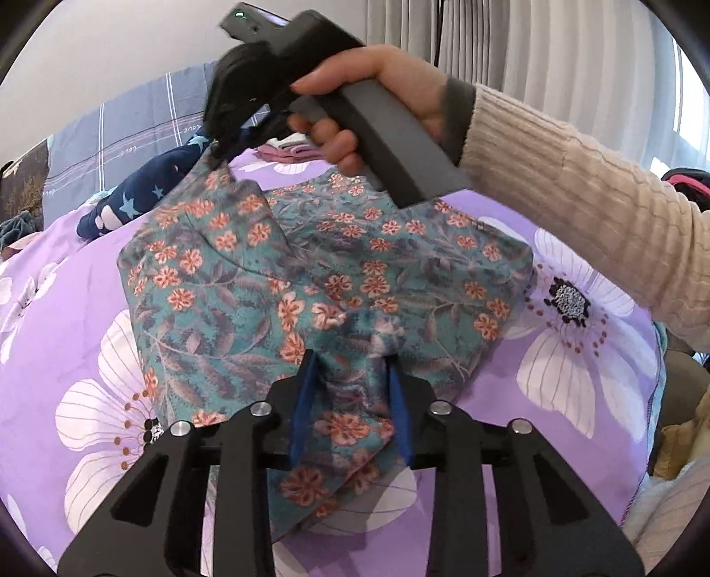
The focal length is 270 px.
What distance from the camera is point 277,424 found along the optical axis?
0.237 ft

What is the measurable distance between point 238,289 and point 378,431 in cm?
11.0

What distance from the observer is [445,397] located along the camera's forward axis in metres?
0.132

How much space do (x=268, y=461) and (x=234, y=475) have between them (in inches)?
0.61

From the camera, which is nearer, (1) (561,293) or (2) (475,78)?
(1) (561,293)

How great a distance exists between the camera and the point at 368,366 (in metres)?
0.118

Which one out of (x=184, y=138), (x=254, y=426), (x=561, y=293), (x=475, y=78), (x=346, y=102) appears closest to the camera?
(x=254, y=426)

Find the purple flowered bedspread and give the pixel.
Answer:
(67, 288)

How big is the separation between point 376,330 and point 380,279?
7.9 centimetres

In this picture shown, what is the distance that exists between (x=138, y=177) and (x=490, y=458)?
556 mm

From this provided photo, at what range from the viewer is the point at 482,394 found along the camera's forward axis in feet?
0.448

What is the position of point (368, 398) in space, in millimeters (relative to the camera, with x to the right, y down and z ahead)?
(7, 47, 111)

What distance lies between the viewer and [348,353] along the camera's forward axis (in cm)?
12.3

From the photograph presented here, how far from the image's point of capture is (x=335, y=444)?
98 millimetres

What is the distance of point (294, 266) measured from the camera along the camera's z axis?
15.7 centimetres

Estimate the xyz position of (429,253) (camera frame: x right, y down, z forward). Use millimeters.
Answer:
(66, -30, 222)

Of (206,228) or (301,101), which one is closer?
(301,101)

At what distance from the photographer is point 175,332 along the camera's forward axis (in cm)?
13.1
